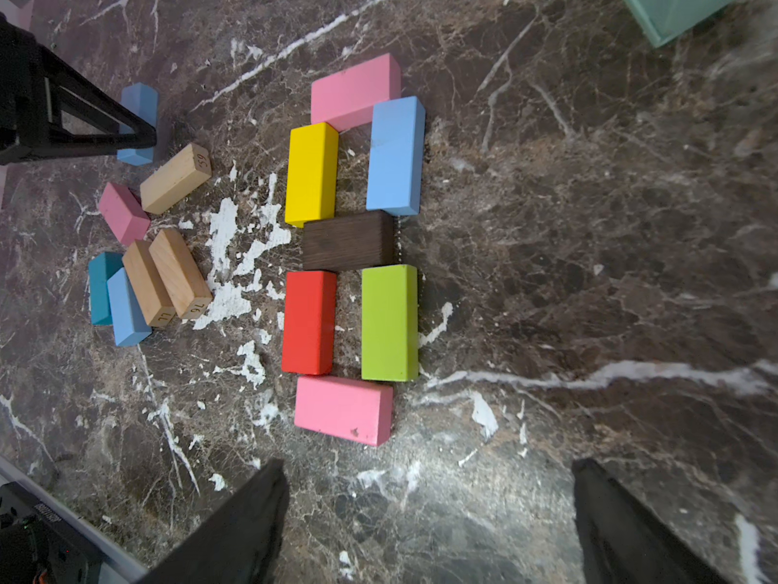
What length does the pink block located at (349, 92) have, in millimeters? 63 mm.
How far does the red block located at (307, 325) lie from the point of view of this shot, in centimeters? 20.5 cm.
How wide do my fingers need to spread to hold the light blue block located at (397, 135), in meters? 0.032 m.
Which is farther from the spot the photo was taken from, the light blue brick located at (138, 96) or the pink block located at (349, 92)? The light blue brick.
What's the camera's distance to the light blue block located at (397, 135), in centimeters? 18.8 cm.
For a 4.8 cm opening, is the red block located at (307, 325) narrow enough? Yes.
